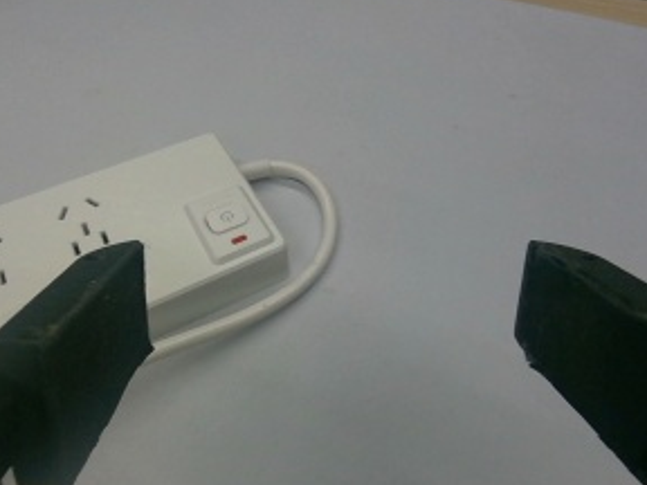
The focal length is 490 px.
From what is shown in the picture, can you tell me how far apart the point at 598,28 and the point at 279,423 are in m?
0.370

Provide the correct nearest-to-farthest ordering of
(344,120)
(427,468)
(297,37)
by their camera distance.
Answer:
(427,468) < (344,120) < (297,37)

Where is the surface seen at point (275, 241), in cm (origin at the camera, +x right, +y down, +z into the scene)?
(-2.2, 0.0, 21.3)

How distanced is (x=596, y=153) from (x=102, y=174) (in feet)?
0.899

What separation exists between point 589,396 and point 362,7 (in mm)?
366

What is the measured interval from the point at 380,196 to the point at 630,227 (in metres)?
0.128

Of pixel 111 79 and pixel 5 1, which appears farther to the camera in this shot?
pixel 5 1

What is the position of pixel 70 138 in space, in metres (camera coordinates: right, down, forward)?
(-0.152, -0.063, 0.282)

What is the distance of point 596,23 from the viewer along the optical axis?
38.0 centimetres

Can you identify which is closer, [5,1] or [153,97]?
[153,97]

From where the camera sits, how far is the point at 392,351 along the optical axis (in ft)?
0.698

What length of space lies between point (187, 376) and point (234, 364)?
0.020 meters

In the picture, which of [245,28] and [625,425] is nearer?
[625,425]

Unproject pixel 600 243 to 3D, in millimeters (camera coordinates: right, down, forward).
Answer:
(138, 1, 254)

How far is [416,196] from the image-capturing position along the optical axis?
26.6 centimetres

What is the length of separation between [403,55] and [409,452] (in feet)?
0.865

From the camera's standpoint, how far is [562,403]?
0.204 metres

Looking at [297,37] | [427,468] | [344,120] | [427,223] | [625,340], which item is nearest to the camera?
[625,340]

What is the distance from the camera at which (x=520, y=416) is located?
20.0 cm

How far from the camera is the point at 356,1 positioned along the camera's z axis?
0.388 m

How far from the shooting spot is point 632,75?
1.120ft

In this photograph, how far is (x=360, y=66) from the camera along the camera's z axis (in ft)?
1.103

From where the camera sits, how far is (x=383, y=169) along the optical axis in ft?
0.910
